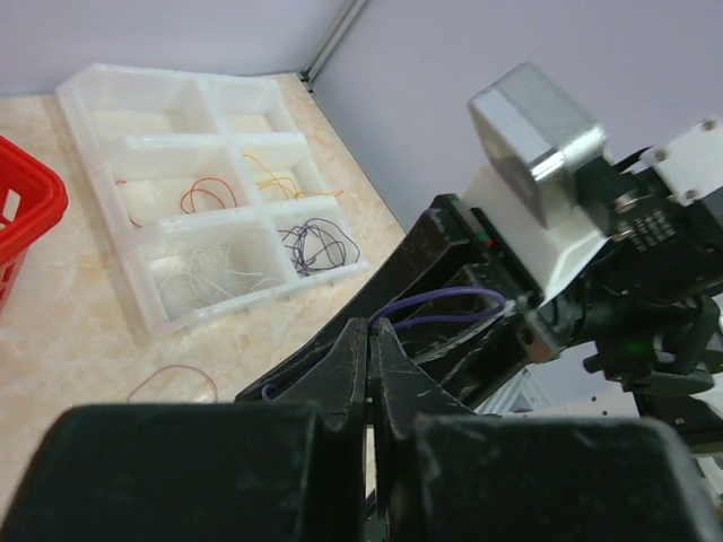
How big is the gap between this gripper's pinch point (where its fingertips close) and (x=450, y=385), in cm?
6.3

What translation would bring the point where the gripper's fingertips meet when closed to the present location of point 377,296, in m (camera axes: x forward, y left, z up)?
(0.040, -0.004, 0.009)

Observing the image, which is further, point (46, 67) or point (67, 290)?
point (46, 67)

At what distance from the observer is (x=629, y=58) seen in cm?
64.0

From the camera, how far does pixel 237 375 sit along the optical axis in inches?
22.99

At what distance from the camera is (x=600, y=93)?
680mm

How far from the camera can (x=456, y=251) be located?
6.78 inches

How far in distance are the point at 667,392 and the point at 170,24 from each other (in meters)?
0.74

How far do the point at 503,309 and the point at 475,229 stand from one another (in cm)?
3.8

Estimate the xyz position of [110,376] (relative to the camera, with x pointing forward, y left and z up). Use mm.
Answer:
(497, 292, -119)

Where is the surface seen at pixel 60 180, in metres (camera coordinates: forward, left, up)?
(0.316, 0.222, 0.066)

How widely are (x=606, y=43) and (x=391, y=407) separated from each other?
0.77 m

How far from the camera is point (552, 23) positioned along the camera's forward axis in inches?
26.76

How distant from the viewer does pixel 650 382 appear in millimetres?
241

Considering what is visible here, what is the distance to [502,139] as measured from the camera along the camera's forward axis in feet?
0.45

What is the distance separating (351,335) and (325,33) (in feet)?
3.04

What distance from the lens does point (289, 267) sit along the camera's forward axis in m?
0.61

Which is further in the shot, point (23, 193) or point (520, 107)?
point (23, 193)

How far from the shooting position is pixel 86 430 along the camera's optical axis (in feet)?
0.11

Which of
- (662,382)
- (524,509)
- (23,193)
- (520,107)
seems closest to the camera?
(524,509)

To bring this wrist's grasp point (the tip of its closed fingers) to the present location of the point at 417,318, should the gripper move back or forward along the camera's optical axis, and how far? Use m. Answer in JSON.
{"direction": "forward", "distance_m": 0.024}

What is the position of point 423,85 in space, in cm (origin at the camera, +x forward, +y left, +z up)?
(84.1, -10.7, 35.7)

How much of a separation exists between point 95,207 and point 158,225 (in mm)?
114

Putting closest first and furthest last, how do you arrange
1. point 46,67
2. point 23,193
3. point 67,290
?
1. point 23,193
2. point 67,290
3. point 46,67

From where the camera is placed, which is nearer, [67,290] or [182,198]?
[67,290]

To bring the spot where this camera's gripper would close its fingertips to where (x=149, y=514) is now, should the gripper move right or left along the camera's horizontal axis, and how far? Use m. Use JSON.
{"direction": "left", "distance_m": 0.016}

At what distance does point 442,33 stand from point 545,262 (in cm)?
75.4
